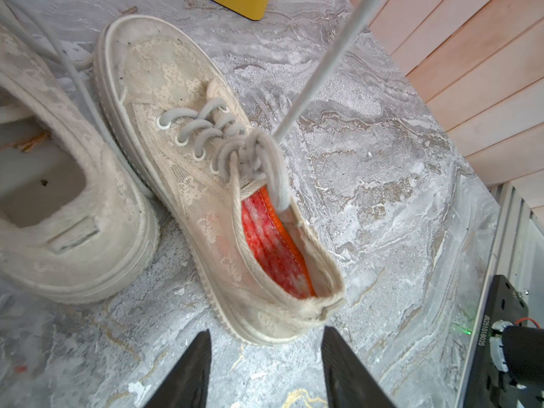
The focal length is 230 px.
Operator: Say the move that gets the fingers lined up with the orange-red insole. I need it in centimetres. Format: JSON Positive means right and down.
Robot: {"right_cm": 0.6, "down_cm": -0.3}
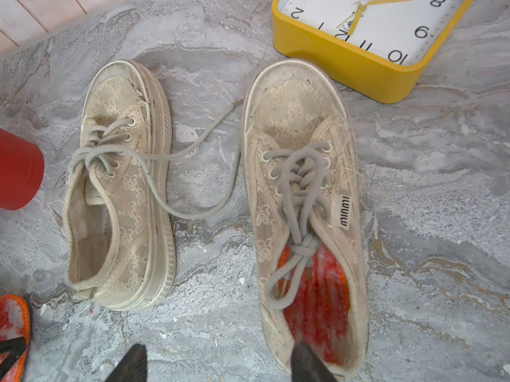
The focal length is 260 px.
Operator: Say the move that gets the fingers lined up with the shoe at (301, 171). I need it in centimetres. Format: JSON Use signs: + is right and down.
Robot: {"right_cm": 5.8, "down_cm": -2.7}
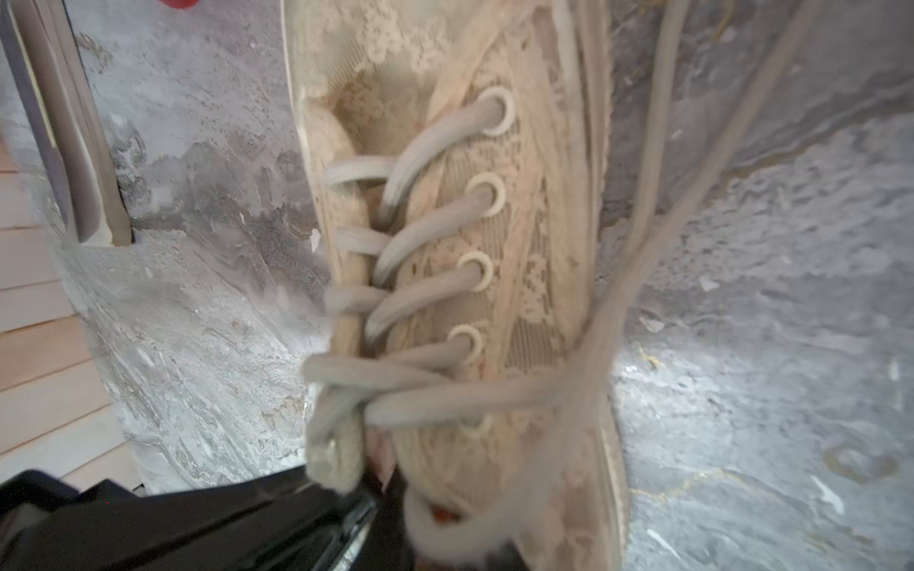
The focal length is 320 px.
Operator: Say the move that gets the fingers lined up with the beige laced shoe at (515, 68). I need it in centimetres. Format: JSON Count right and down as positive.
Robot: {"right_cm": 1.8, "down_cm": -9.7}
